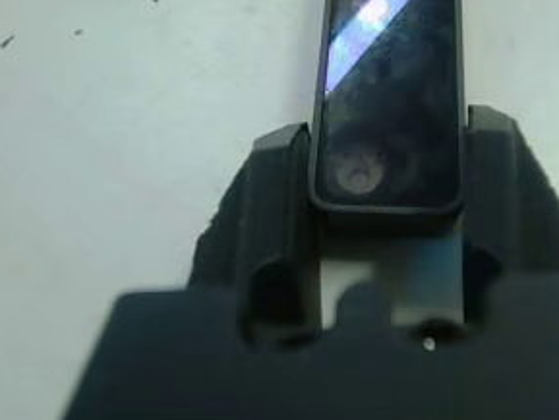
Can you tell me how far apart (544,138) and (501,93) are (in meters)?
0.01

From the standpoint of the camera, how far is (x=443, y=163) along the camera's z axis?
9.3 centimetres

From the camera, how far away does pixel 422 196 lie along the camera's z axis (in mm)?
92

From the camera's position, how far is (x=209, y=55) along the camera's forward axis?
0.13 meters

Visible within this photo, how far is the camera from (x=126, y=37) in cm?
12.8

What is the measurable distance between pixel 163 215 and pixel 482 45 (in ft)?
0.26

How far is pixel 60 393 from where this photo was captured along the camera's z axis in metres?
0.10

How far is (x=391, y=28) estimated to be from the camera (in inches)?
4.11

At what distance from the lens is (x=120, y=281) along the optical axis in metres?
0.11

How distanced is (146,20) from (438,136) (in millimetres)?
72

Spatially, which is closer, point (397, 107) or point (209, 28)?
point (397, 107)

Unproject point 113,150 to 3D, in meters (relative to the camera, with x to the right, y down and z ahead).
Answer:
(-0.032, -0.012, 0.119)

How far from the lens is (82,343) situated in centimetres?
10.6

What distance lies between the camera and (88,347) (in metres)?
0.11

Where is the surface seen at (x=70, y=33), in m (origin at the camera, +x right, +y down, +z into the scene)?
(-0.044, -0.038, 0.129)

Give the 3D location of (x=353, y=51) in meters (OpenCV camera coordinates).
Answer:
(0.013, -0.029, 0.104)

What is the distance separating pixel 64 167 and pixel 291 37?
53 millimetres

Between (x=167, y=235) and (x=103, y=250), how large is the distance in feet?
0.04

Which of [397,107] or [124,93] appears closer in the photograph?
[397,107]
